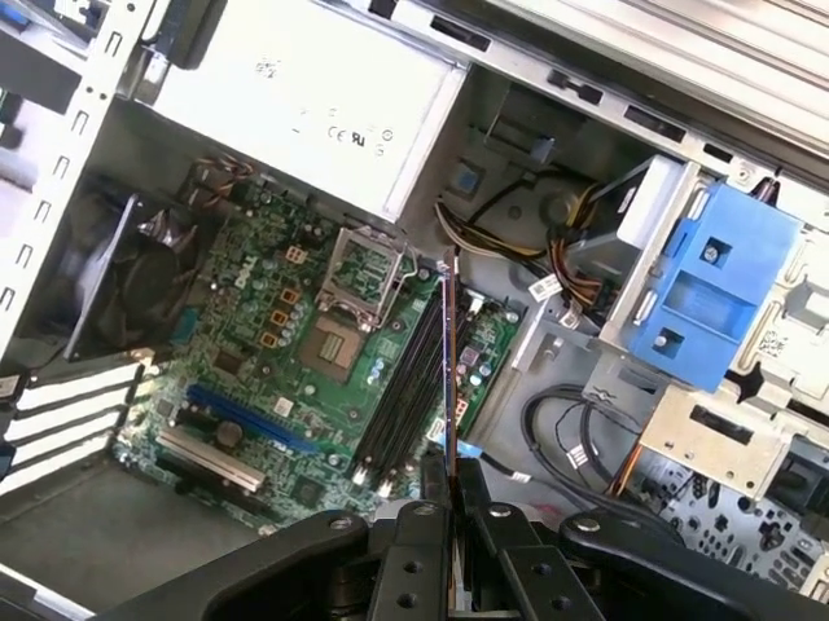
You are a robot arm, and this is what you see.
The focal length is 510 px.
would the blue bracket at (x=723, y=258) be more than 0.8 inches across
yes
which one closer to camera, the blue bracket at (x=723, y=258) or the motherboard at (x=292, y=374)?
the blue bracket
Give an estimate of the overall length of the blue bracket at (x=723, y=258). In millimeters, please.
approximately 81 millimeters
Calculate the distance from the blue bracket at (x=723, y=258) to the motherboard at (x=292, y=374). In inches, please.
approximately 11.5 inches
